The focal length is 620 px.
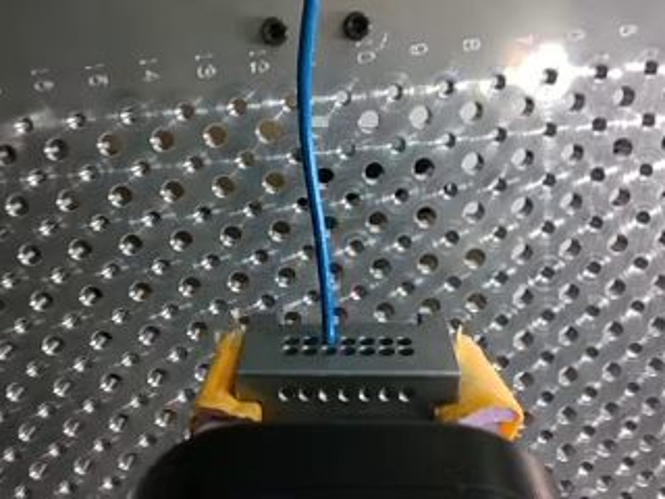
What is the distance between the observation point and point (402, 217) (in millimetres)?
256

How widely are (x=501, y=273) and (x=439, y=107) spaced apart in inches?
3.00

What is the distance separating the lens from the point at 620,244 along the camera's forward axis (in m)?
0.269

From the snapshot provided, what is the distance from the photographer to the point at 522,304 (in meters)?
0.271

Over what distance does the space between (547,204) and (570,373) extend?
0.270ft

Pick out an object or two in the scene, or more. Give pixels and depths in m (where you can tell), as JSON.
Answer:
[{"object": "single thin blue cable", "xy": [314, 188]}, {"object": "perforated table", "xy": [626, 258], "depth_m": 0.266}]

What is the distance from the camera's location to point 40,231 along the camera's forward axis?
0.820ft

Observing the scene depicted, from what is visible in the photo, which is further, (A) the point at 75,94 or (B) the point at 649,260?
(B) the point at 649,260

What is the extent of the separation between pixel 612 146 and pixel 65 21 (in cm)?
21.3

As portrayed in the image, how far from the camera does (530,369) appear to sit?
279mm

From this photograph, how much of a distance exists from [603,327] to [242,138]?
17.6cm

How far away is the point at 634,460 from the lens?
0.972 feet

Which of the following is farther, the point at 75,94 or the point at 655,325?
the point at 655,325

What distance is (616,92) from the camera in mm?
246

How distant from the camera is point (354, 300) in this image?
266 millimetres

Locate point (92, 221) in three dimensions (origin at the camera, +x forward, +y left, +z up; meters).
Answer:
(0.250, 0.095, 0.011)

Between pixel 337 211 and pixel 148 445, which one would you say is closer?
pixel 337 211

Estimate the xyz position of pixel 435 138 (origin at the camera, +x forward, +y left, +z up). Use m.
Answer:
(0.248, -0.041, 0.044)
